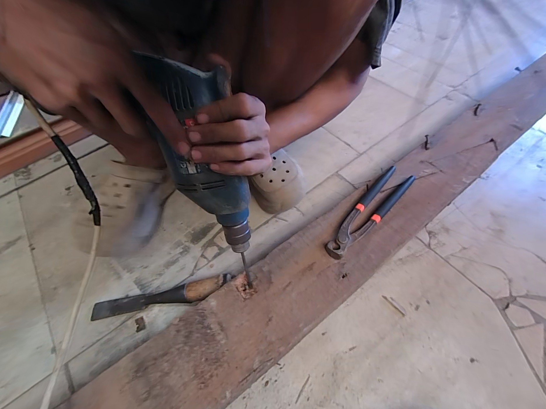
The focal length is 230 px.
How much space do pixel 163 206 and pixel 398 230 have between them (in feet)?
1.52

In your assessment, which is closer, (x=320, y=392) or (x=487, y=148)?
(x=320, y=392)

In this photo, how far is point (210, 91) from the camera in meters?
0.20

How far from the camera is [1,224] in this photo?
0.49 metres

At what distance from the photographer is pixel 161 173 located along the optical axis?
467 mm

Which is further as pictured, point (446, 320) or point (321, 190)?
point (321, 190)

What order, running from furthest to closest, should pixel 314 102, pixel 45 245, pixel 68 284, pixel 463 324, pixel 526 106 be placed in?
pixel 526 106 > pixel 45 245 > pixel 68 284 > pixel 463 324 > pixel 314 102

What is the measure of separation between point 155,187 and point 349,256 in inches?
14.98

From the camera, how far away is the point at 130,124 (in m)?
0.20

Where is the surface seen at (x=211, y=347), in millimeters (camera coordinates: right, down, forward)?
(-80, 186, 299)

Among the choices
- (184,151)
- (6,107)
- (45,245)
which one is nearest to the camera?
(184,151)

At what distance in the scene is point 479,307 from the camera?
38.8 centimetres

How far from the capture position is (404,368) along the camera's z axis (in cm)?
34.9

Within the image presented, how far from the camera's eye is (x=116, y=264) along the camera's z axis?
1.424ft

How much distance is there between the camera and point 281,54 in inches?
9.19

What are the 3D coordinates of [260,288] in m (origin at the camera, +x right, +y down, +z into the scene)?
(-0.018, 0.122, 0.335)

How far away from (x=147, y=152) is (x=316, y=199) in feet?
1.17

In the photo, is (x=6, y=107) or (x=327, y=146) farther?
(x=6, y=107)

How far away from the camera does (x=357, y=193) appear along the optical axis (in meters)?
0.42

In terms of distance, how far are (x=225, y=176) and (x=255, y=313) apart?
0.653ft

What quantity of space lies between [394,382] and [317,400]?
0.385 ft

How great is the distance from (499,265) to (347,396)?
369 millimetres

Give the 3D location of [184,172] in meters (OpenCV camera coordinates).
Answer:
(-0.086, -0.031, 0.224)
